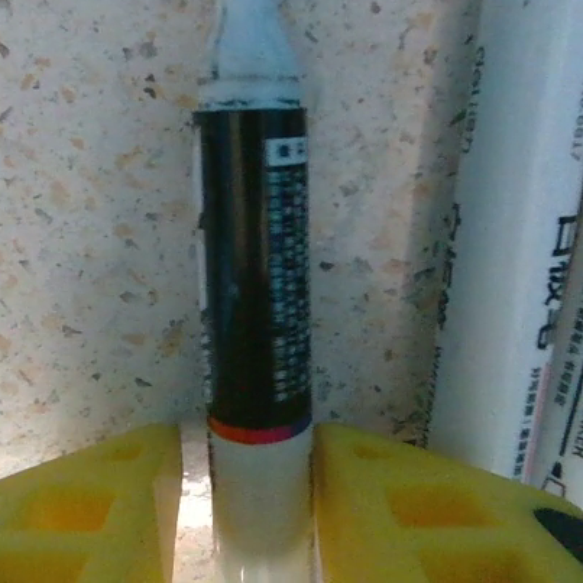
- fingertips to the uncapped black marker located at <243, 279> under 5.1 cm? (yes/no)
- yes
